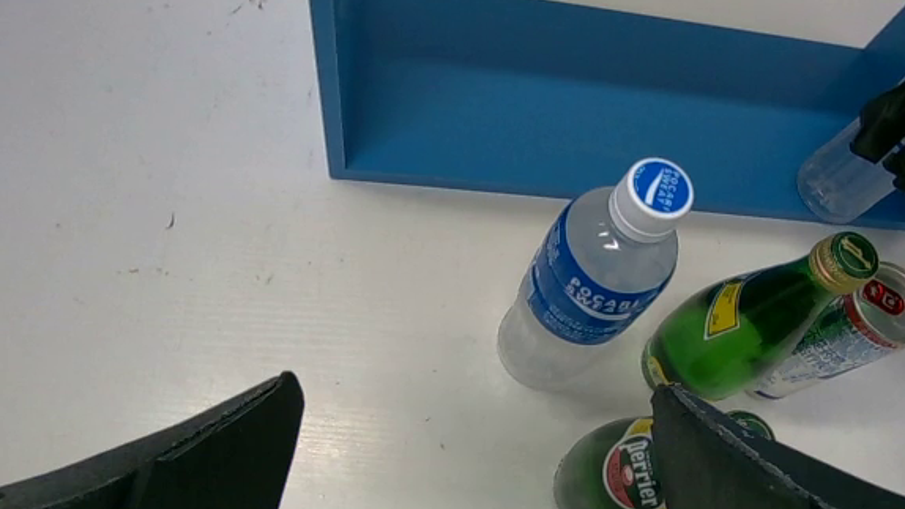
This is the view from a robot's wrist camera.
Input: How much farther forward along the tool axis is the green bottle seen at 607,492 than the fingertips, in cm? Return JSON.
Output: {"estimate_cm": 5.3}
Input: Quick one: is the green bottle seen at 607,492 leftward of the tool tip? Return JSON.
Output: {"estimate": false}
